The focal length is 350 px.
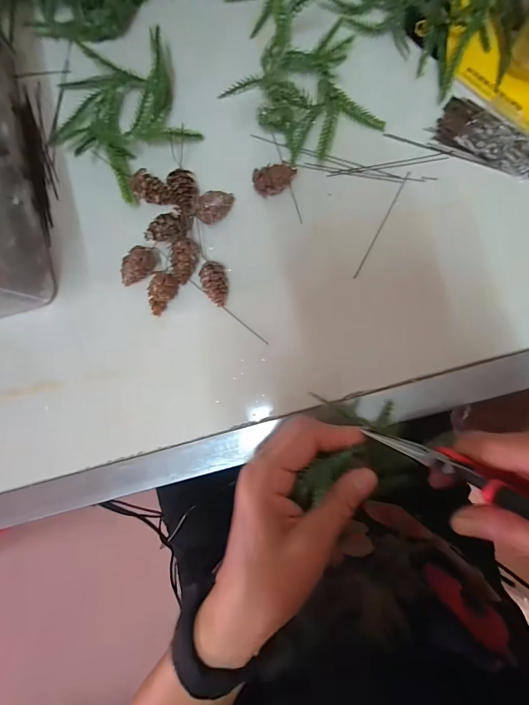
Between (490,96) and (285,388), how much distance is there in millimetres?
293

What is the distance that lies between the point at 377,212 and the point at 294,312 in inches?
4.22

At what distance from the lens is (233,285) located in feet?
0.979

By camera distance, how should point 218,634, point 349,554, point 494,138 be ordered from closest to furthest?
point 218,634 < point 494,138 < point 349,554

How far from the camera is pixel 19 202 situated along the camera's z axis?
279mm

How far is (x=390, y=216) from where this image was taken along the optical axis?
290mm

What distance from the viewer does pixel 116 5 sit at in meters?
0.297

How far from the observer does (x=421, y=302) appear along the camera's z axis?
28.2 centimetres

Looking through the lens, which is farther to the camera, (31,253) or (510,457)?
(31,253)

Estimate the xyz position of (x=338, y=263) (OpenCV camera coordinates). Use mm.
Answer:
(61, -73, 291)

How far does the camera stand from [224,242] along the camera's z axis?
11.82 inches

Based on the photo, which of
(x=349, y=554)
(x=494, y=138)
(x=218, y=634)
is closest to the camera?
(x=218, y=634)

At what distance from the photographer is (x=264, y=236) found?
298 millimetres

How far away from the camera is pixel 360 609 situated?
265 millimetres

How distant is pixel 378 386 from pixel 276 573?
6.13 inches

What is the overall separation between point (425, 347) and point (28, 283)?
31.6cm

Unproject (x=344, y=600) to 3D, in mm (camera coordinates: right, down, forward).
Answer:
(62, 193, 273)

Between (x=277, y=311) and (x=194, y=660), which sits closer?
(x=194, y=660)

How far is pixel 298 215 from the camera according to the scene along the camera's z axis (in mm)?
296

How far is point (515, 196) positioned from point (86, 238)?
0.359 m

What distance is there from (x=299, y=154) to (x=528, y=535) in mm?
303

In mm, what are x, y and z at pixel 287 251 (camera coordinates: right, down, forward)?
(19, -85, 295)

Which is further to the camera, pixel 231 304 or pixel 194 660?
pixel 231 304
